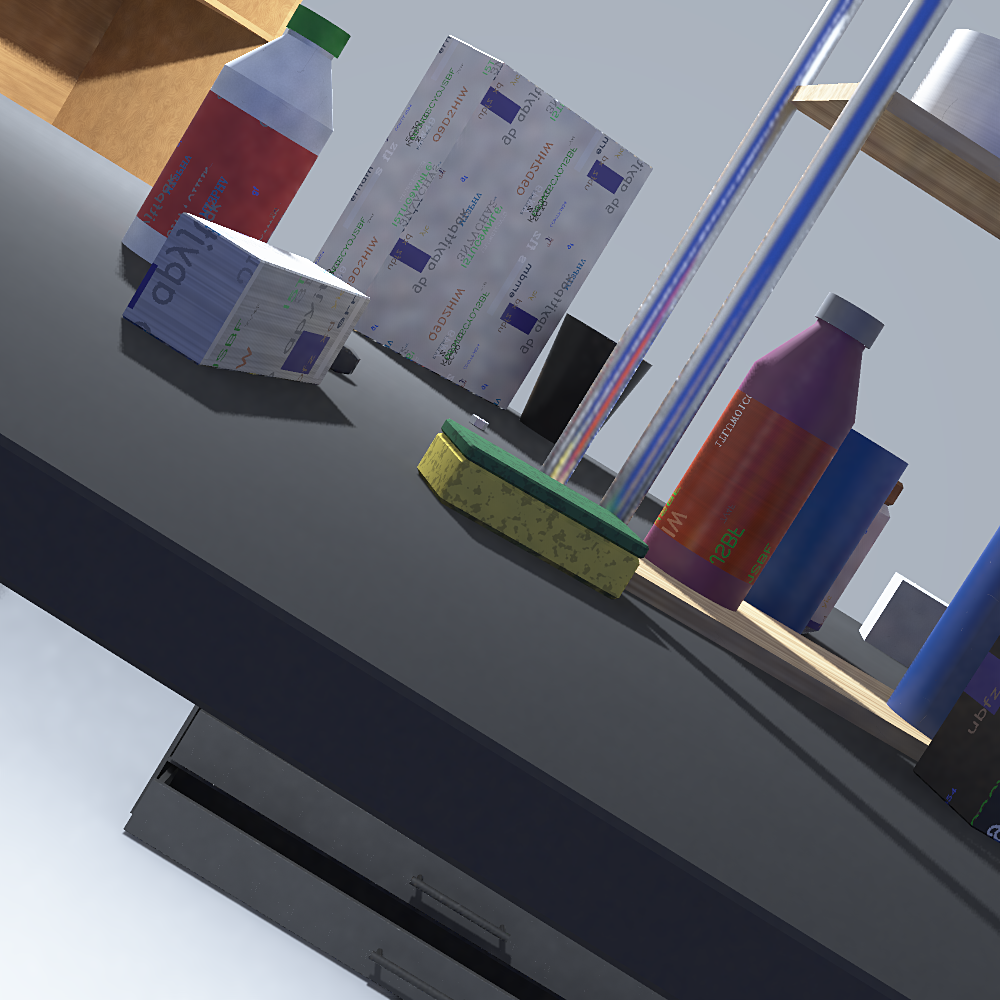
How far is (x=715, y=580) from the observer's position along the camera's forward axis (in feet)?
3.369

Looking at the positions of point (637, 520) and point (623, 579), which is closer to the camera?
point (623, 579)

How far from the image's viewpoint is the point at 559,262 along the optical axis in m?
1.540

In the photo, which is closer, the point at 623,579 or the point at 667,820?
the point at 667,820

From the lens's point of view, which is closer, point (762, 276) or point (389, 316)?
point (762, 276)

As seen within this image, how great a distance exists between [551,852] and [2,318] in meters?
0.268

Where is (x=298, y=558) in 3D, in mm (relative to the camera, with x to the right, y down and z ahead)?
(-53, 15, 583)

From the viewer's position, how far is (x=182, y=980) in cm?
238.1

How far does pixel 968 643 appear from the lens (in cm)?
101.4

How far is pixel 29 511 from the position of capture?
1.686 feet

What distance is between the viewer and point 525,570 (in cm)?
82.4

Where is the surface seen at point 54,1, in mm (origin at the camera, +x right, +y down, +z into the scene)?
(-522, -584, 2609)

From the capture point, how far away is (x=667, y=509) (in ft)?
3.422

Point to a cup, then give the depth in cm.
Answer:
(570, 378), 153.5 cm

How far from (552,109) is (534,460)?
0.937 feet

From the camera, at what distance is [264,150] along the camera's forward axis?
3.581 ft

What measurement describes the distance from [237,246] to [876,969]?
0.418 meters

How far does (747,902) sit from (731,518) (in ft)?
1.718
